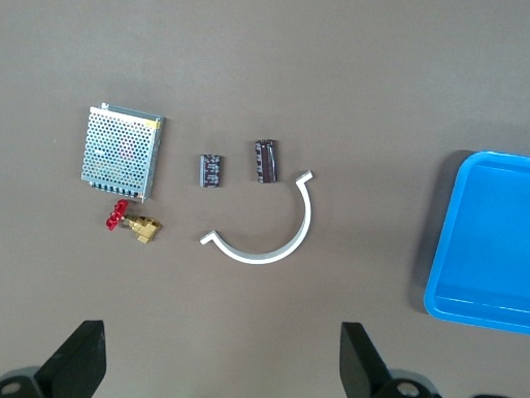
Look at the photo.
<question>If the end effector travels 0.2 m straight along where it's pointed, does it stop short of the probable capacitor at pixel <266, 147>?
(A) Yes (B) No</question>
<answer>(A) Yes</answer>
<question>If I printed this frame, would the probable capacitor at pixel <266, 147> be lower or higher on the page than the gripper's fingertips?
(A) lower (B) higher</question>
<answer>(B) higher</answer>
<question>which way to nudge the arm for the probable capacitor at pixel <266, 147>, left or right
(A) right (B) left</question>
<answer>(A) right</answer>
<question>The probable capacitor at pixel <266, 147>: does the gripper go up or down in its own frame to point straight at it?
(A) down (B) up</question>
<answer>(B) up</answer>
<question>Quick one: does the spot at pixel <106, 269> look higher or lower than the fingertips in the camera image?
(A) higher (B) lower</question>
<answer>(A) higher</answer>
